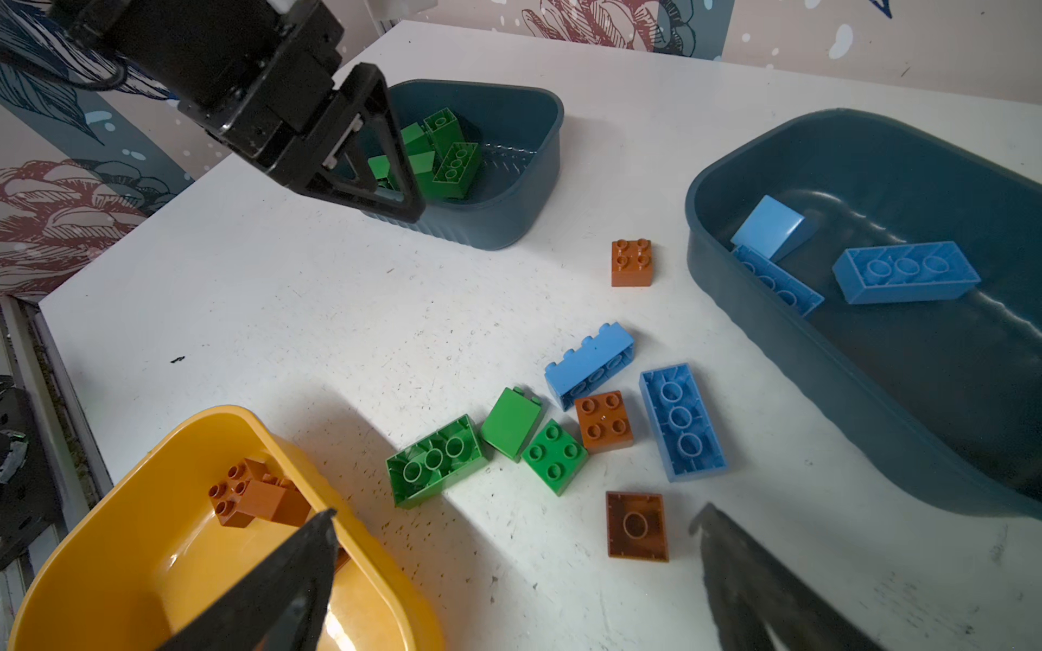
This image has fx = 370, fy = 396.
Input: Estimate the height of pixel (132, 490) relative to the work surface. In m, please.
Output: 0.059m
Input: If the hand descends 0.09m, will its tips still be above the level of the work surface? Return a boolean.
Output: True
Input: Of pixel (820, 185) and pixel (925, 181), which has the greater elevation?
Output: Pixel (925, 181)
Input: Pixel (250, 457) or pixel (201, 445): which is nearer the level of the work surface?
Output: Pixel (250, 457)
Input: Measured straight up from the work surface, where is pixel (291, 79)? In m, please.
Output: 0.206m
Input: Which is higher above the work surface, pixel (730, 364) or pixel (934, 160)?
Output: Pixel (934, 160)
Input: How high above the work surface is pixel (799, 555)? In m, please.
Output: 0.000m
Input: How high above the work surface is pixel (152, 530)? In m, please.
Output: 0.028m
